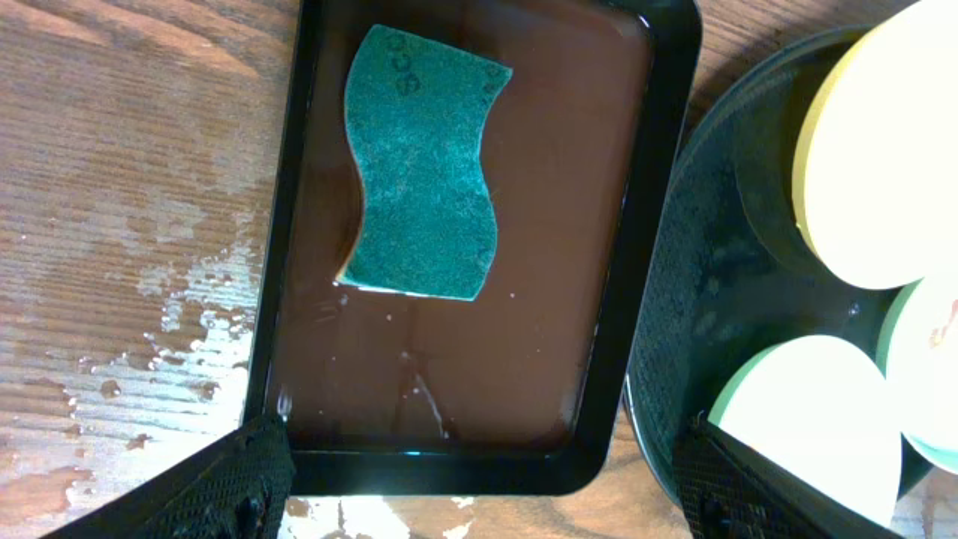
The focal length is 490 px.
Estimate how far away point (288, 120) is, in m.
0.194
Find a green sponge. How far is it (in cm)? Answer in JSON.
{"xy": [424, 89], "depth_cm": 21.5}
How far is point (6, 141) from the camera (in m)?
0.200
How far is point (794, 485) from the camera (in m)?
0.067
